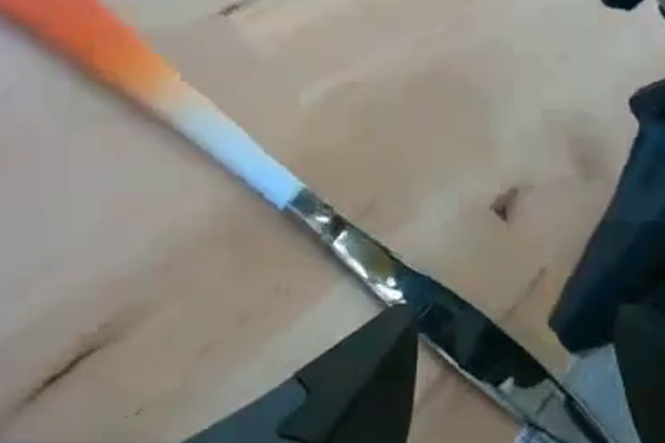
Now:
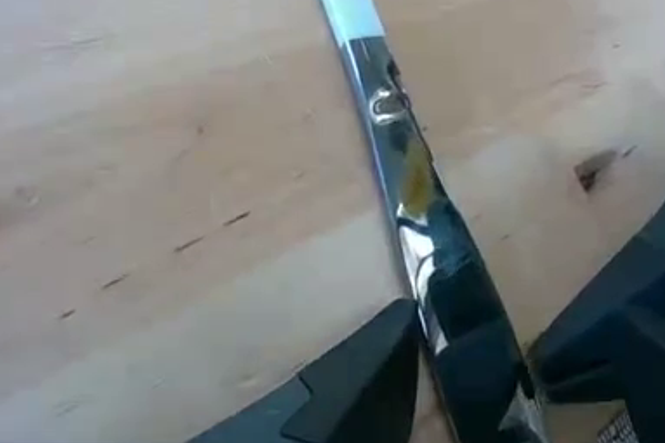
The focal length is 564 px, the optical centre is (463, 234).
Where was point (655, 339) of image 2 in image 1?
on the gripper
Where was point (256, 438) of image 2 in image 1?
on the gripper
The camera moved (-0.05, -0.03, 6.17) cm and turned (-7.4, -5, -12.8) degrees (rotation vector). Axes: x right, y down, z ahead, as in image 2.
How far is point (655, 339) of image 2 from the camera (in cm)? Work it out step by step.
Same point in image 1: it moves with the camera, so can't triangulate
Depth by eye ≈ 8.8 cm
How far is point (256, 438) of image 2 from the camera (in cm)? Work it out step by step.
Same point in image 1: it moves with the camera, so can't triangulate
Depth by eye ≈ 5.8 cm
